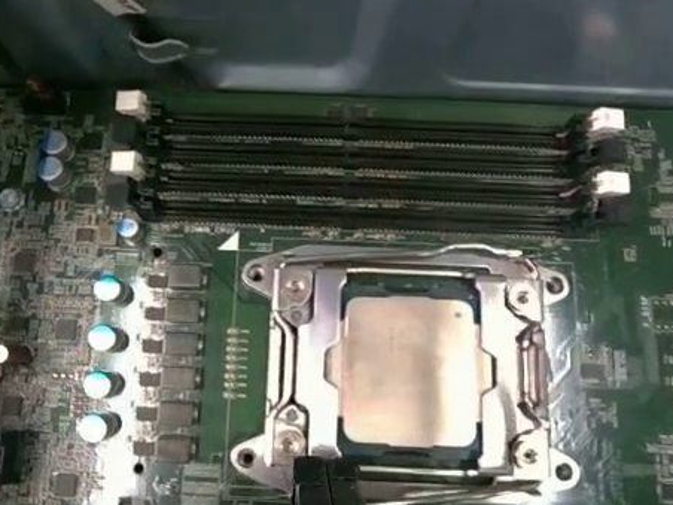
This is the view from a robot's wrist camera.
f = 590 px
Q1. Can you estimate how far the thin locking lever rod seen at (408, 253) is from the green motherboard seen at (37, 265)?
[A] 71 millimetres [B] 117 millimetres [C] 26 millimetres [D] 43 millimetres
A1. B

Q2. What's the depth to the point at (617, 331)?
[A] 87 millimetres [B] 129 millimetres [C] 191 millimetres
A2. C

Q3. Could you work out the distance between the point at (593, 109) and the point at (238, 306)?
[A] 254 millimetres [B] 136 millimetres
A3. B

